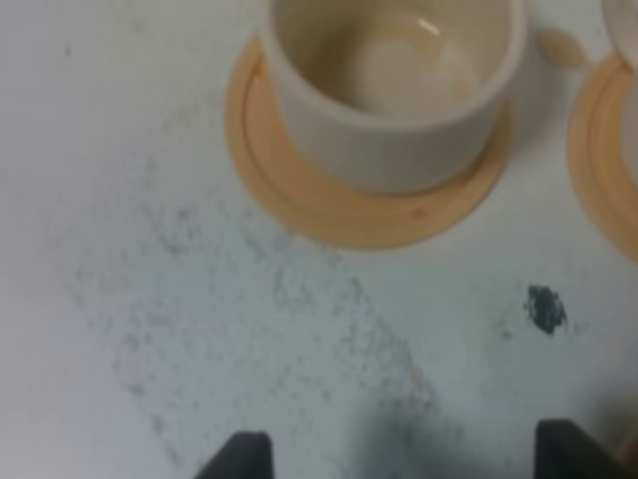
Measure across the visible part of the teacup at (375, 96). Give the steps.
Actual size ≈ 4.7 cm
Edge pixels: (276, 96), (505, 96)
Size in the image = 505 − 276 = 229 px
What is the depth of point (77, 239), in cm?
17.4
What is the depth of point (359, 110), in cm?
17.9
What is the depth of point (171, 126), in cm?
18.2
